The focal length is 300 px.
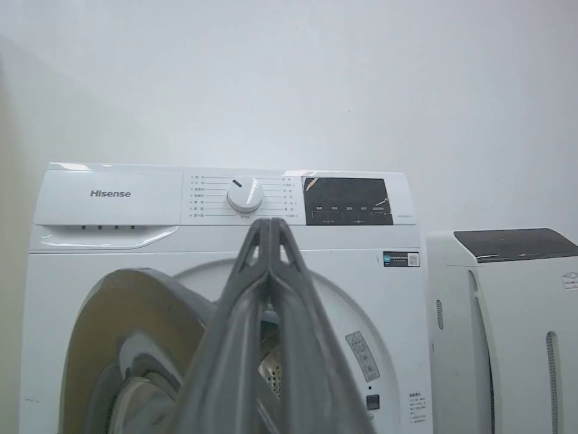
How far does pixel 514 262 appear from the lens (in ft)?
2.398

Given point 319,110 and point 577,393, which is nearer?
point 577,393

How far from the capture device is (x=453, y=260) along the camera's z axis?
0.793 meters

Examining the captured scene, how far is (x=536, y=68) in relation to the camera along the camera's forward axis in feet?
4.052

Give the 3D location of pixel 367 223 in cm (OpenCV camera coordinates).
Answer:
(13.1, 1.1, 50.3)

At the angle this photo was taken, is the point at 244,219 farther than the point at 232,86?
No

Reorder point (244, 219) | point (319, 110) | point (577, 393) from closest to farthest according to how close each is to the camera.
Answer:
point (244, 219), point (577, 393), point (319, 110)

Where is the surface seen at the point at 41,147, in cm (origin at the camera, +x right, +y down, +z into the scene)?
(-76.8, -21.4, 84.6)

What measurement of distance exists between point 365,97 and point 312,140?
26.9 centimetres

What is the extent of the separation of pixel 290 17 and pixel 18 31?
0.929 m

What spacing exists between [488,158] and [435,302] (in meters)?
0.659

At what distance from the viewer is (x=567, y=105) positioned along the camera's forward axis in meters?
1.245

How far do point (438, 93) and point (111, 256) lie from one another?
123.0 cm

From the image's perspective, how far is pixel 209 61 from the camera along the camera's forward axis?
3.215ft

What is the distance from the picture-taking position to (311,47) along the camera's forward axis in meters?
1.060

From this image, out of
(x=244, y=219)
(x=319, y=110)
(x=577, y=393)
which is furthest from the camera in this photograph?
(x=319, y=110)

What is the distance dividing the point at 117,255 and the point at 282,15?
105.1cm

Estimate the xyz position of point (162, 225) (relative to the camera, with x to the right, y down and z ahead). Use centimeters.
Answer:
(-18.9, 1.4, 42.8)

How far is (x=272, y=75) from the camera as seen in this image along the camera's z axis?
3.352 ft

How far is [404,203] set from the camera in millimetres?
530

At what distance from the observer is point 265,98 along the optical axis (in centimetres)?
100.9

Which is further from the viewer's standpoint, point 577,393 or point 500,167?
point 500,167

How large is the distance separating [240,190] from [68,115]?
0.801 meters
